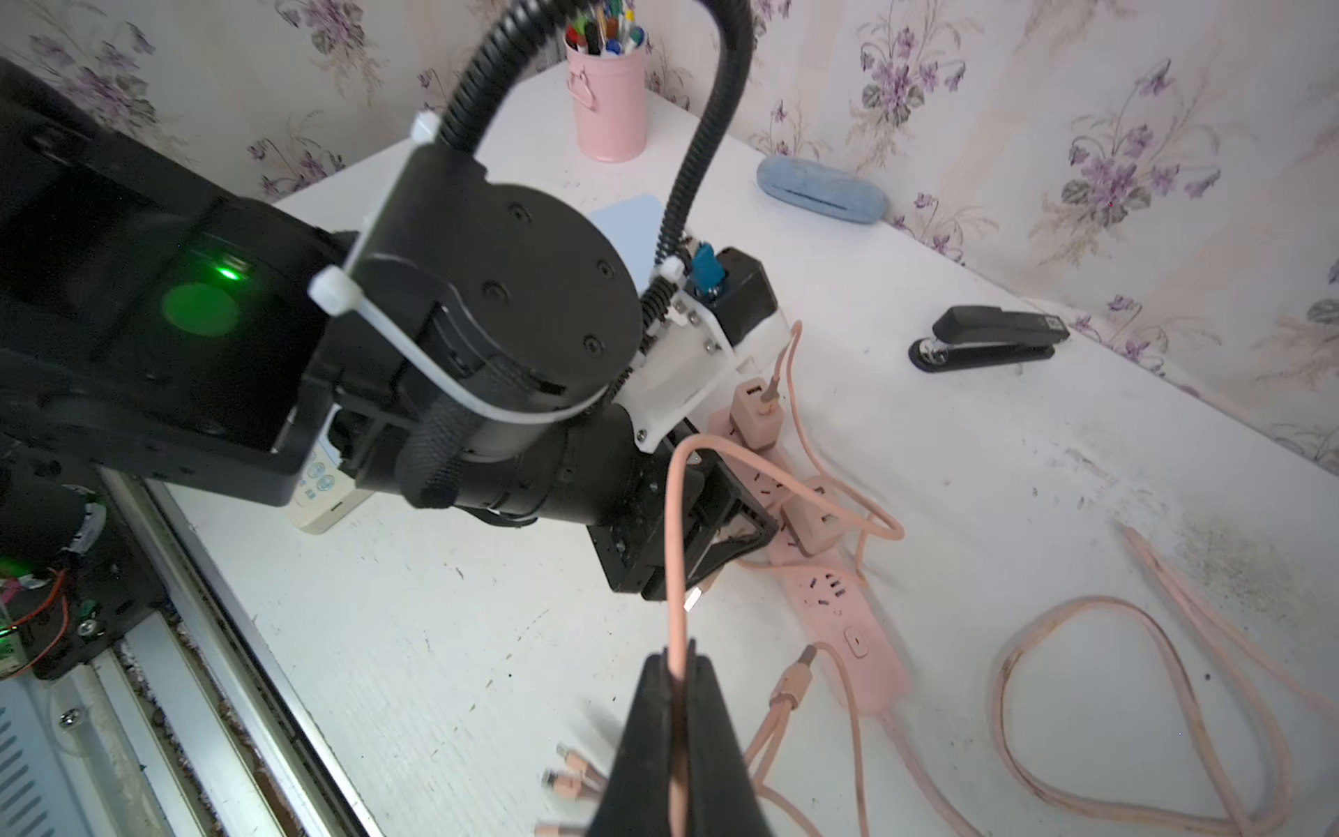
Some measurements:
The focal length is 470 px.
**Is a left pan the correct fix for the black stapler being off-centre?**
No.

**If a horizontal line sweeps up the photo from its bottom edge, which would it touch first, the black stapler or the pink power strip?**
The pink power strip.

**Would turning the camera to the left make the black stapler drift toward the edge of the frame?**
Yes.

